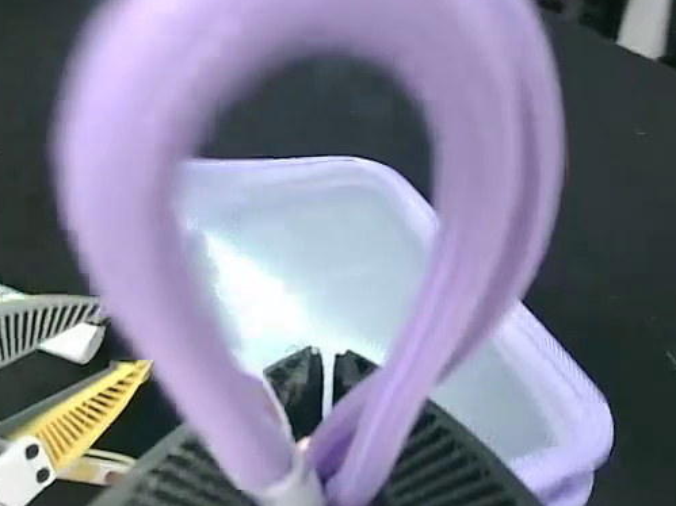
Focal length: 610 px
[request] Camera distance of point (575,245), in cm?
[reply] 33.9 cm
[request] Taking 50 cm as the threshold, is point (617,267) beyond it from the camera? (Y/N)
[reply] N
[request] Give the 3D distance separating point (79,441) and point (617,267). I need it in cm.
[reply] 28.2 cm
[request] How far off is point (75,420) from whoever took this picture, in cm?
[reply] 24.7 cm
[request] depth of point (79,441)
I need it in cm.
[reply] 24.8 cm
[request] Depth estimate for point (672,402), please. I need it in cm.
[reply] 32.5 cm
